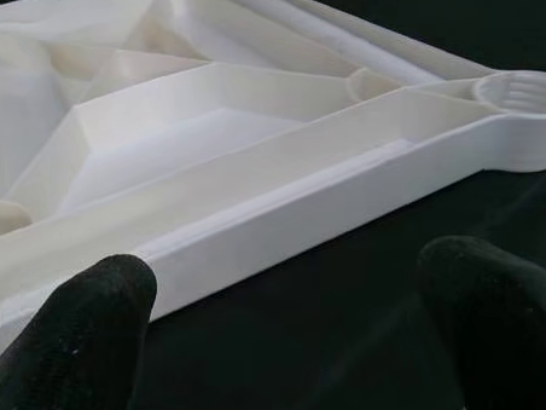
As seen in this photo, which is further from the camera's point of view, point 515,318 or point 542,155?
point 542,155

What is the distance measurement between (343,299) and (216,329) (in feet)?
0.189

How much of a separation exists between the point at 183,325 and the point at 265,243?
0.051m

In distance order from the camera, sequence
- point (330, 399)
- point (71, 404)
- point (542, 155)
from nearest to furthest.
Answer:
point (71, 404) < point (330, 399) < point (542, 155)

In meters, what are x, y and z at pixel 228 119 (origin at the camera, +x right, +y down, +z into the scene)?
(-0.032, -0.063, 0.363)

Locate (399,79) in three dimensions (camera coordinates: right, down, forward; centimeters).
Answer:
(8.2, -8.2, 32.5)

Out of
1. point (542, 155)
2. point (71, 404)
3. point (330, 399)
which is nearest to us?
point (71, 404)

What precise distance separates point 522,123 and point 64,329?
0.828 ft

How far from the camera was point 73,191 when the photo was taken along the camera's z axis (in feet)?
0.974

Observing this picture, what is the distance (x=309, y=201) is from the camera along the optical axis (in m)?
0.226

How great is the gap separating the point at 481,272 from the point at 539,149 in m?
0.218

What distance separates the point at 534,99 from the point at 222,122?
0.200 meters

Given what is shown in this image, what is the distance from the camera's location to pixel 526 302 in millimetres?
71

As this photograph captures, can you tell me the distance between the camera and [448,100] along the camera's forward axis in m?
0.279

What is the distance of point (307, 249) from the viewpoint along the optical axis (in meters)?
0.241

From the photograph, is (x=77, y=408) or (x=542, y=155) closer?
(x=77, y=408)

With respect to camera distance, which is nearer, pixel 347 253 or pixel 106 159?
pixel 347 253

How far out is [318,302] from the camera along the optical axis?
21.9 centimetres

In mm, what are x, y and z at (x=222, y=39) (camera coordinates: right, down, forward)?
(-50, -165, 492)

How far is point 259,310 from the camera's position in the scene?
8.53 inches

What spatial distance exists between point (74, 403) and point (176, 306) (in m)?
0.154

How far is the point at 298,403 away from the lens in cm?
18.7

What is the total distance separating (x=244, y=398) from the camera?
0.186 metres
